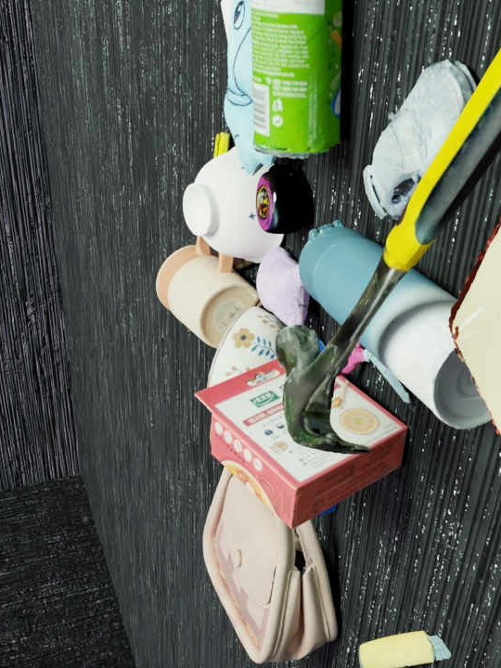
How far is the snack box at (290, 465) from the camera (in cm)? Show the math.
Edge pixels: (196, 393), (400, 463)
Real size ≈ 16.8 cm
Size in the image = √((400 − 196)² + (463 − 393)²) = 216 px
Focal length ≈ 850 px
Depth = focal length × real size ÷ size in the image = 850 × 16.8 ÷ 216 = 66.1 cm
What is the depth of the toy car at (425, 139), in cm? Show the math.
Edge pixels: (461, 62), (373, 211)
Real size ≈ 10.8 cm
Size in the image = √((461 − 373)² + (211 − 62)²) = 173 px
Depth = focal length × real size ÷ size in the image = 850 × 10.8 ÷ 173 = 53.1 cm
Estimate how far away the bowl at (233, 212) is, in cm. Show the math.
Edge pixels: (200, 169), (280, 245)
Real size ≈ 10.7 cm
Size in the image = √((280 − 200)² + (245 − 169)²) = 110 px
Depth = focal length × real size ÷ size in the image = 850 × 10.7 ÷ 110 = 82.7 cm
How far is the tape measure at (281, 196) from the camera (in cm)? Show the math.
Edge pixels: (284, 159), (284, 234)
Real size ≈ 6.7 cm
Size in the image = 234 − 159 = 75 px
Depth = focal length × real size ÷ size in the image = 850 × 6.7 ÷ 75 = 75.9 cm
